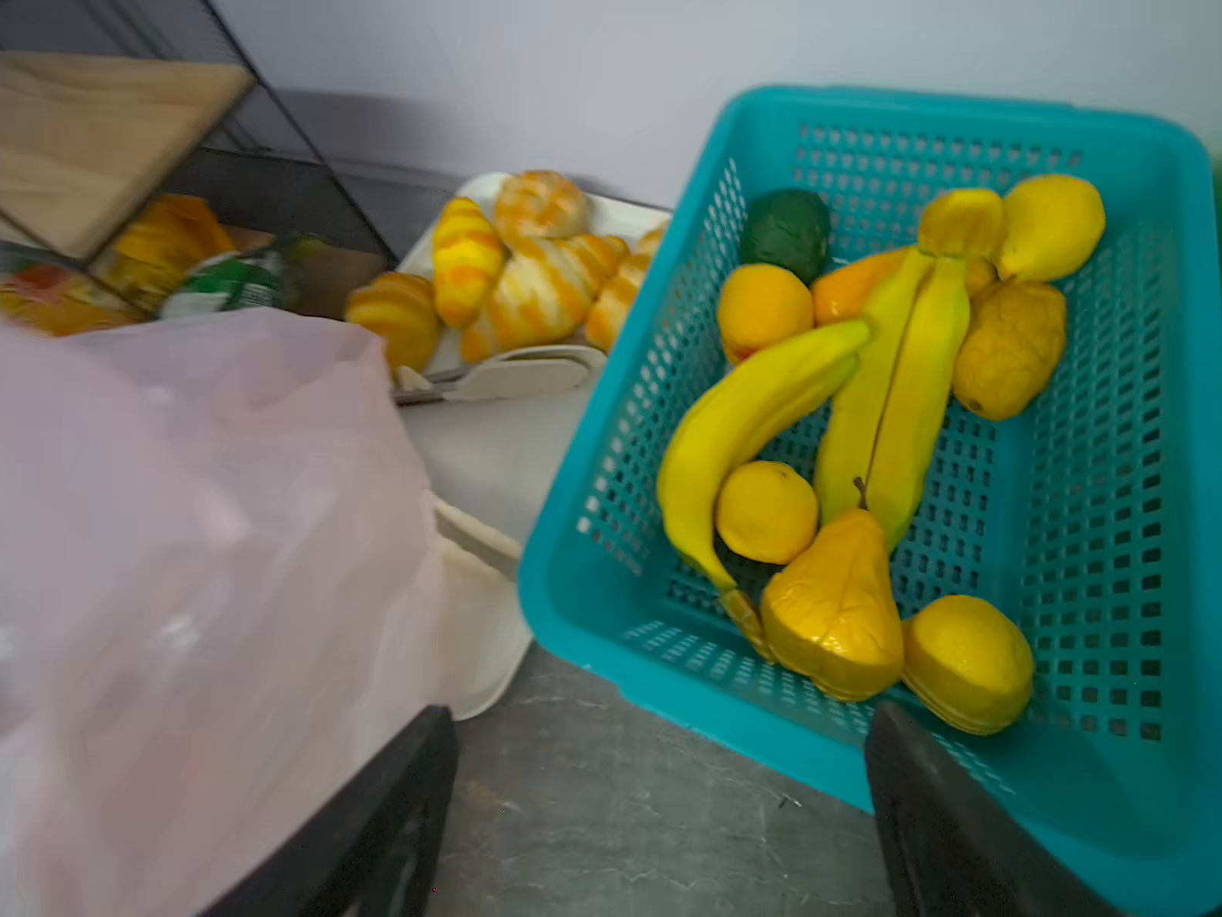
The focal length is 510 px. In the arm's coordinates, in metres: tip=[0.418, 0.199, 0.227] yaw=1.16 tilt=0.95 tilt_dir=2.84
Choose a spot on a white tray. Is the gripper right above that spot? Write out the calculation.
White tray: at (490, 447)
Where the gripper would land: (700, 729)
Gap right in the picture ≈ -0.153 m
Gap up in the picture ≈ 0.172 m
Picture right, in the arm's axes = (cos(yaw), sin(yaw)) = (cos(1.16), sin(1.16)) = (0.399, 0.917)
Picture up, in the arm's axes = (-sin(yaw), cos(yaw)) = (-0.917, 0.399)
Move = gap right × picture right + gap up × picture up = -0.153 × (0.399, 0.917) + 0.172 × (-0.917, 0.399) = (-0.219, -0.072) m
Target = tip + move = (0.418, 0.199) + (-0.219, -0.072) = (0.199, 0.127) m
Length of the move = √((-0.219)² + (-0.072)²) = 0.231 m
Lined up (within 0.02 m)? 0.231 ≥ 0.02, so no
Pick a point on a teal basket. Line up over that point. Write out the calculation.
Teal basket: at (1075, 520)
Where the gripper would land: (700, 729)
Gap right in the picture ≈ 0.186 m
Gap up in the picture ≈ 0.084 m
Picture right, in the arm's axes = (cos(yaw), sin(yaw)) = (cos(1.16), sin(1.16)) = (0.399, 0.917)
Picture up, in the arm's axes = (-sin(yaw), cos(yaw)) = (-0.917, 0.399)
Move = gap right × picture right + gap up × picture up = 0.186 × (0.399, 0.917) + 0.084 × (-0.917, 0.399) = (-0.003, 0.204) m
Target = tip + move = (0.418, 0.199) + (-0.003, 0.204) = (0.415, 0.403) m
Length of the move = √((-0.003)² + 0.204²) = 0.204 m
Lined up before moving (within 0.02 m)? 0.204 ≥ 0.02, so no
